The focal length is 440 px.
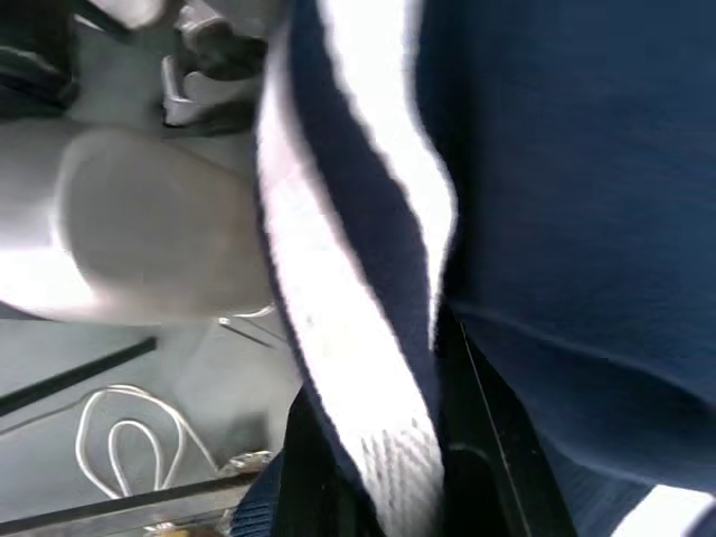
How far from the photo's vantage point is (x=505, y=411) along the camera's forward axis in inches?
2.43

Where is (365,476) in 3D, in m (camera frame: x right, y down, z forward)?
(0.002, 0.027, 0.057)

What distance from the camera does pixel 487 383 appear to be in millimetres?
64

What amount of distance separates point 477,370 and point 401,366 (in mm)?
12

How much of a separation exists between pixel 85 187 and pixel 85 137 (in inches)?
0.90

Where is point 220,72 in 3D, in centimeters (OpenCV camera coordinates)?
(-15.4, -23.0, 51.8)

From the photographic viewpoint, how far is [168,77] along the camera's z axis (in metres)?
0.54

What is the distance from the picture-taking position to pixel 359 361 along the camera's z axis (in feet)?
0.20

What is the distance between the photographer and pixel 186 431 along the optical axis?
2.567 ft

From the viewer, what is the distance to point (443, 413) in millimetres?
61

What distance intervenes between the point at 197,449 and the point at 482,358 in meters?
0.84

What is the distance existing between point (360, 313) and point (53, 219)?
0.543ft

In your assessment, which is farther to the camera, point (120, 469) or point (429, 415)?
point (120, 469)

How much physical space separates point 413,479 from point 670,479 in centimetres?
5.7

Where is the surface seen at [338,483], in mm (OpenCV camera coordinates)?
(-2, 28, 57)

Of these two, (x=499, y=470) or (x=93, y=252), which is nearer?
(x=499, y=470)

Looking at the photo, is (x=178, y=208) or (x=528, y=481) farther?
(x=178, y=208)

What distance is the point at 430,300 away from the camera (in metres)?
0.06

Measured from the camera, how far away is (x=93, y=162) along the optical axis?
7.11 inches

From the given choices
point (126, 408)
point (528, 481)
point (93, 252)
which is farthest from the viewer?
point (126, 408)

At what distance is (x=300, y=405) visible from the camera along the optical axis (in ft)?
0.20

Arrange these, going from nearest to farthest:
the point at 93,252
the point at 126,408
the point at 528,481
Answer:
the point at 528,481 < the point at 93,252 < the point at 126,408

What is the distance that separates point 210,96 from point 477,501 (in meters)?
0.60
